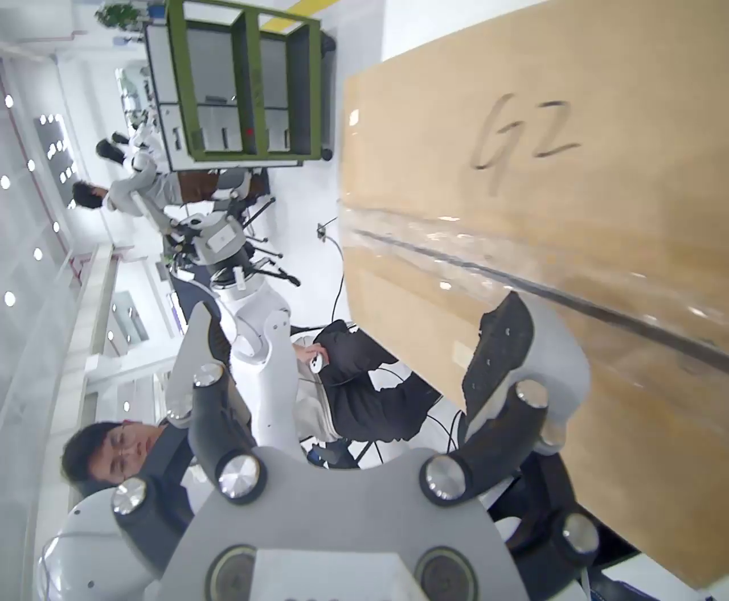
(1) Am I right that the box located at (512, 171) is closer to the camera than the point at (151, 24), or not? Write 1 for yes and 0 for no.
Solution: 1
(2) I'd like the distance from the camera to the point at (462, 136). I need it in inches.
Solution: 6 inches
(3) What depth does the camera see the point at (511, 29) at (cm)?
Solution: 11 centimeters
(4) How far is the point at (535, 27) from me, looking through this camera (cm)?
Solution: 10 centimeters
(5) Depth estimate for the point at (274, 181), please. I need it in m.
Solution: 2.57 meters
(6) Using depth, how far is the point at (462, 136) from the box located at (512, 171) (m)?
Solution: 0.04 meters
